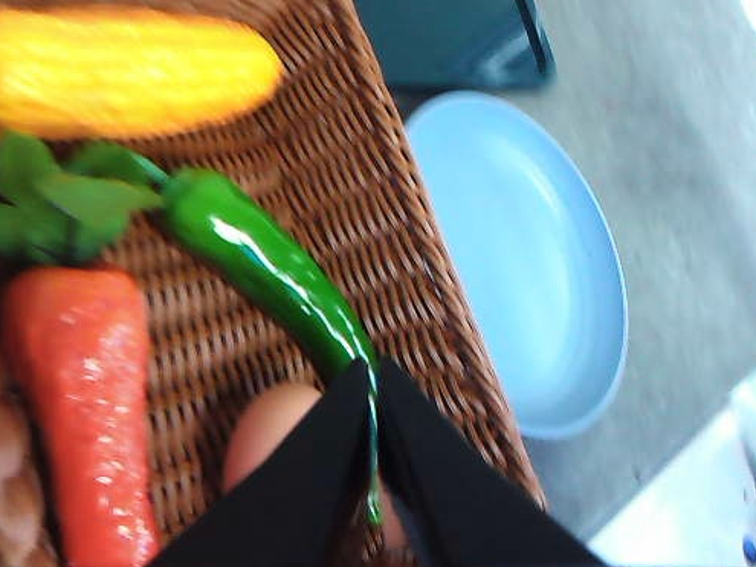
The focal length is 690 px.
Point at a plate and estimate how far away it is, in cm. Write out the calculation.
Position in the image: (523, 223)
Opposite edges: (472, 92), (597, 417)
Span in pixels = √((597 - 472)² + (417 - 92)²) = 348 px
True span ≈ 21.0 cm
Depth = focal length · true span / span in pixels = 690 · 21.0 / 348 = 41.6 cm
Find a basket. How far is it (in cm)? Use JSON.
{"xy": [323, 158], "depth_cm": 32.0}
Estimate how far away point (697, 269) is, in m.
0.589
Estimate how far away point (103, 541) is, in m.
0.205
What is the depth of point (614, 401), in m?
0.452
